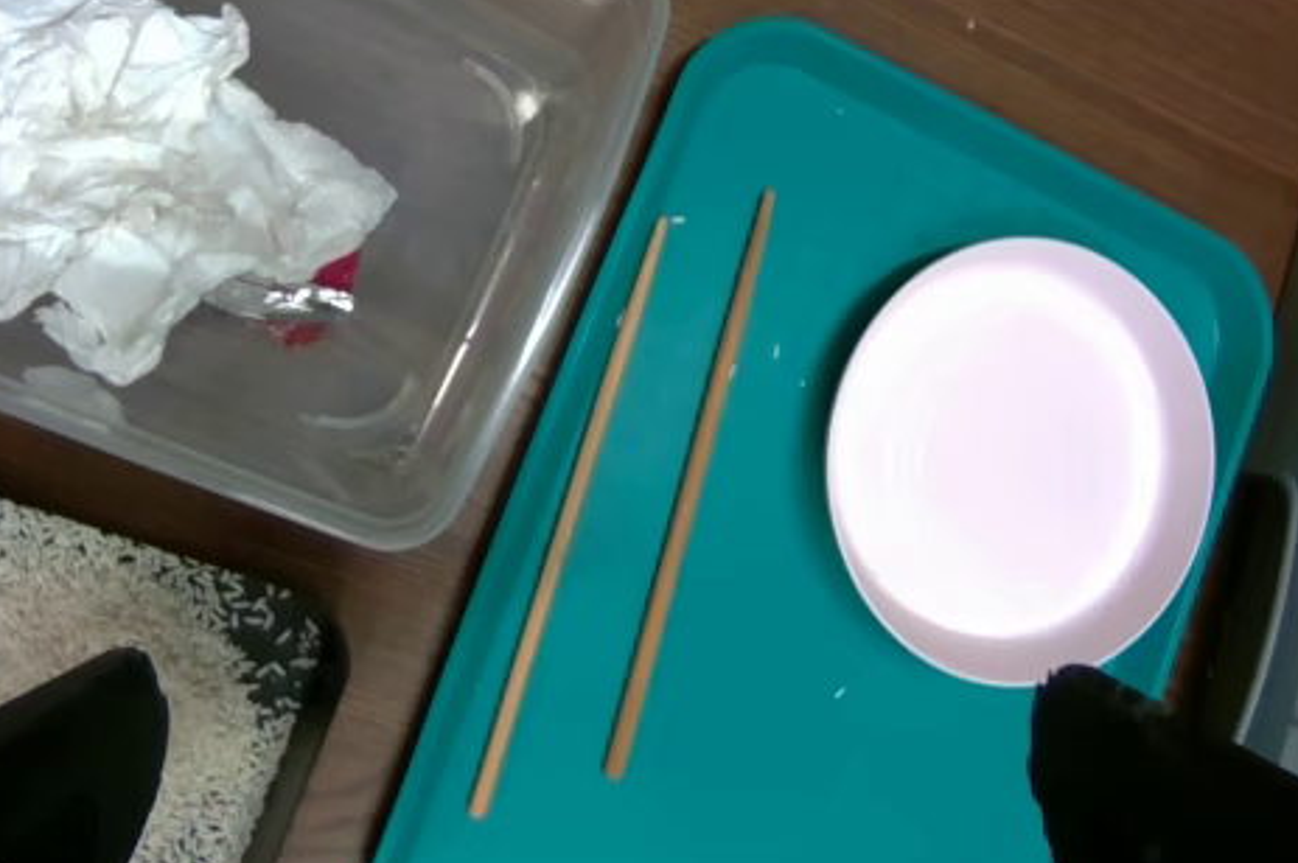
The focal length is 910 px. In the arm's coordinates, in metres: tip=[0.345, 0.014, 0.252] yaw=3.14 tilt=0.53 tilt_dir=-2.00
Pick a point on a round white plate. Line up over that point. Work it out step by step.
Round white plate: pixel (1021, 458)
Going straight down, the gripper lands at: (445, 487)
Gap right in the picture ≈ 0.248 m
Gap up in the picture ≈ 0.006 m
Picture right, in the arm's axes = (cos(yaw), sin(yaw)) = (cos(3.14), sin(3.14)) = (-1.000, 0.002)
Picture up, in the arm's axes = (-sin(yaw), cos(yaw)) = (-0.002, -1.000)
Move = gap right × picture right + gap up × picture up = 0.248 × (-1.000, 0.002) + 0.006 × (-0.002, -1.000) = (-0.248, -0.006) m
New position = tip + move = (0.345, 0.014) + (-0.248, -0.006) = (0.097, 0.008) m
Distance to move = √((-0.248)² + (-0.006)²) = 0.248 m
Already lined up (within 0.02 m)? 0.248 ≥ 0.02, so no
